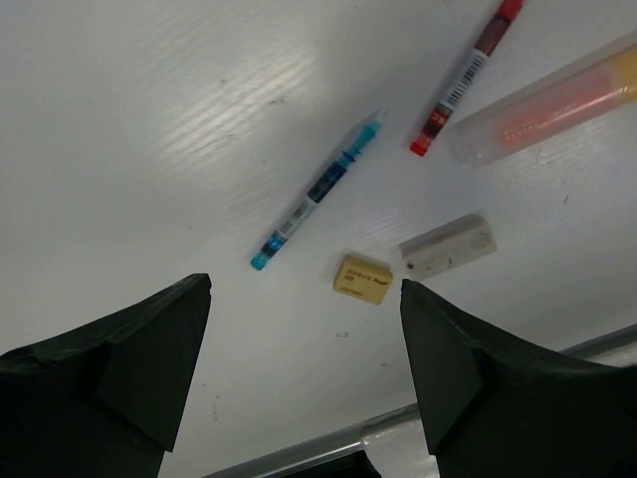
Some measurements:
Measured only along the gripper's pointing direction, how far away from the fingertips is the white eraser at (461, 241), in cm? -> 6.8 centimetres
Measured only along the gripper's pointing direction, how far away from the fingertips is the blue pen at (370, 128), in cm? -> 10.1 centimetres
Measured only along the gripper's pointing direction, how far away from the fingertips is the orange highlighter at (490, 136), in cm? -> 9.8 centimetres
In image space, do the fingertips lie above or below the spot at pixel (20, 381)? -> above
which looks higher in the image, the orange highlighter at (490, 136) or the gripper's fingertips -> the orange highlighter at (490, 136)
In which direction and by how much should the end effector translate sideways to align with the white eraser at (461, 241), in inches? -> 3.6 inches to the right
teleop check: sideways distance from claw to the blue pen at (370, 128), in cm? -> 3.4 centimetres to the right
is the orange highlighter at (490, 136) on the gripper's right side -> yes
